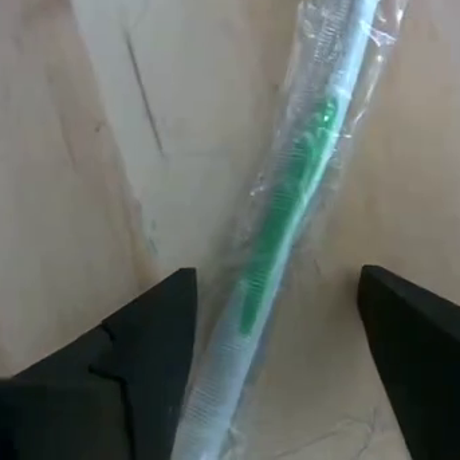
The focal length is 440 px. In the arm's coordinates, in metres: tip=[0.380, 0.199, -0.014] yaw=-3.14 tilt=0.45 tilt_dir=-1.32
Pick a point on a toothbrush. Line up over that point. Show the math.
Toothbrush: pixel (247, 310)
Going straight down, the gripper lands at: (289, 291)
Error right in the image ≈ -0.009 m
Error up in the image ≈ -0.003 m
Image right, in the arm's axes = (cos(yaw), sin(yaw)) = (cos(-3.14), sin(-3.14)) = (-1.000, -0.002)
Image up, in the arm's axes = (-sin(yaw), cos(yaw)) = (0.002, -1.000)
Move = error right * image right + error up * image up = -0.009 * (-1.000, -0.002) + (-0.003) * (0.002, -1.000) = (0.009, 0.003) m
New position = tip + move = (0.380, 0.199) + (0.009, 0.003) = (0.389, 0.202) m
Distance to move = sqrt(0.009^2 + 0.003^2) = 0.009 m
Lined up before the move (within 0.02 m)? 0.009 < 0.02, so yes
